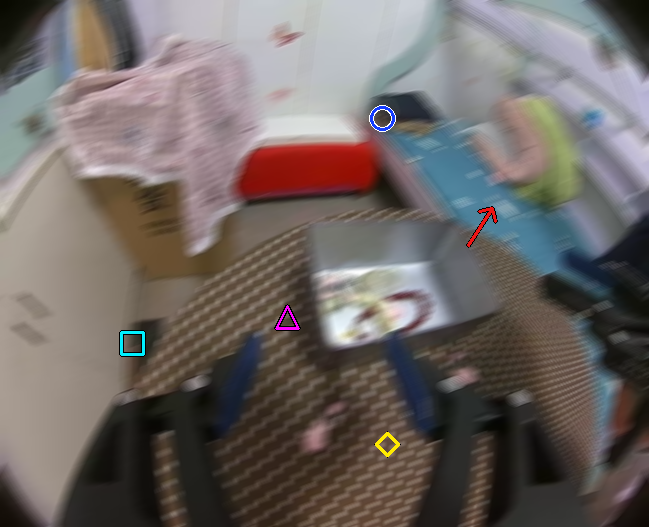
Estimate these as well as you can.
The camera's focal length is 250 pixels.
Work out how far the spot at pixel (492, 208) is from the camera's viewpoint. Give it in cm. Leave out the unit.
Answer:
87.7
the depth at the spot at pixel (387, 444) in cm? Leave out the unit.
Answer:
15.8
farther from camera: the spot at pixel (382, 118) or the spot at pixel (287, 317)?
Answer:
spot at pixel (382, 118)
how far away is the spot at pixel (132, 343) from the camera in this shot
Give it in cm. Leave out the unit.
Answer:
79.8
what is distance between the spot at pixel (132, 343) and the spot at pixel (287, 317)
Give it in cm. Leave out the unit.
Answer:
101.5
